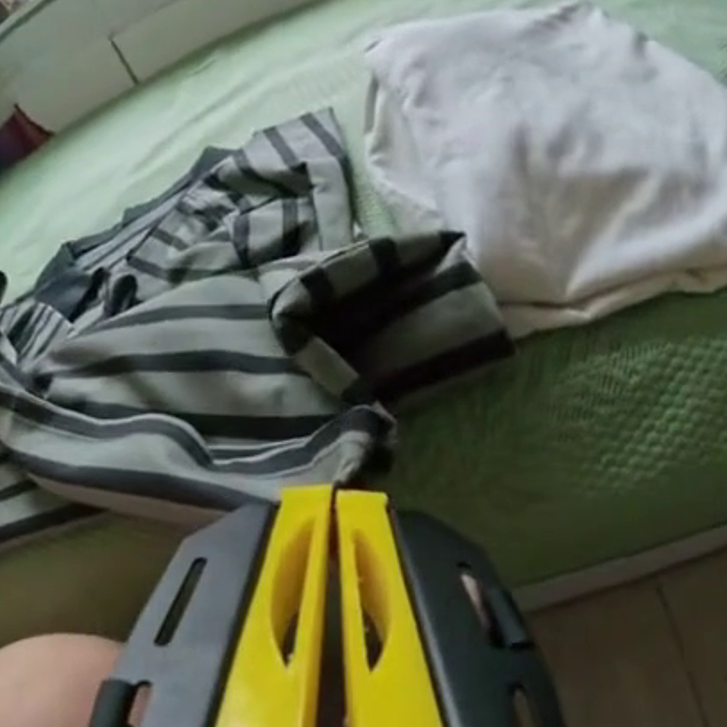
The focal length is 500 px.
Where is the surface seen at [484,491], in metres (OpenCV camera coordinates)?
(0.057, 0.057, 0.227)

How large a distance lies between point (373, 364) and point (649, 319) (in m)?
0.14

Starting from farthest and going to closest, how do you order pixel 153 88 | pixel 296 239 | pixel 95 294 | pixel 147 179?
pixel 153 88 → pixel 147 179 → pixel 95 294 → pixel 296 239

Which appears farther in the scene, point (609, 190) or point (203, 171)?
point (203, 171)

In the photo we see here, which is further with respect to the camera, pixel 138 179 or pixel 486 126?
pixel 138 179

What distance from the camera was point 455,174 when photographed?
261 mm

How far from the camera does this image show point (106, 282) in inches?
17.47

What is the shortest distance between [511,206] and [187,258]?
0.828 ft

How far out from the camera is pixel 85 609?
0.886 feet

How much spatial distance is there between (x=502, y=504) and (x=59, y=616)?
0.29 meters

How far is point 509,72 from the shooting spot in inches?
12.72

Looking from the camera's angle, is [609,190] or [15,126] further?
[15,126]

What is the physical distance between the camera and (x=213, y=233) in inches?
15.91

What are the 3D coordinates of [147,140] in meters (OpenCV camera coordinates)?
(-0.335, -0.380, 0.764)

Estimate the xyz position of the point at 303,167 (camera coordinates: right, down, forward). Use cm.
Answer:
(-4.3, -15.1, 38.2)

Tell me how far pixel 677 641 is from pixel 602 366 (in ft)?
1.60

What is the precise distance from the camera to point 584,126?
0.929 feet

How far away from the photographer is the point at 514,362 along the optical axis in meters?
0.24

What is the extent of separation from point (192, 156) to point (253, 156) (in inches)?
7.89

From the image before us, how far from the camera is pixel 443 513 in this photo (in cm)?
22.9

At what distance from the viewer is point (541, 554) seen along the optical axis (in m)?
0.23

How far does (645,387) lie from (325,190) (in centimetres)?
23.7

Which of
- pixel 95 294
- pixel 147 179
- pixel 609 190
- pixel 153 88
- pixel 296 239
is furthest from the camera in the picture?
pixel 153 88
